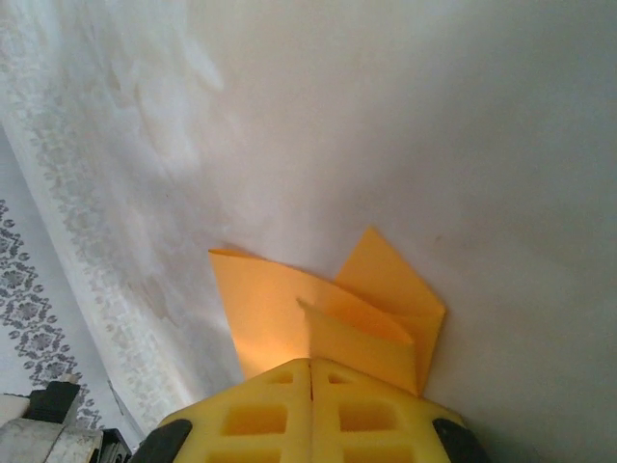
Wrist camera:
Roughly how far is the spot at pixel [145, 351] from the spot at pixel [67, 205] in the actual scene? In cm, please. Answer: Approx. 15.5 cm.
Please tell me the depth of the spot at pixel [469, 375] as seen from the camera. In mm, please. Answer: Approx. 60 mm.
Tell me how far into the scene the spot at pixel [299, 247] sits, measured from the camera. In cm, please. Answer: Approx. 8.4 cm.
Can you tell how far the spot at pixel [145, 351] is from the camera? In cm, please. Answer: Approx. 28.5 cm.
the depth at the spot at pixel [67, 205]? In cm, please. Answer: Approx. 33.6 cm.
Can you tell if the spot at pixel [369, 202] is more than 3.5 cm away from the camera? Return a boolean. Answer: True
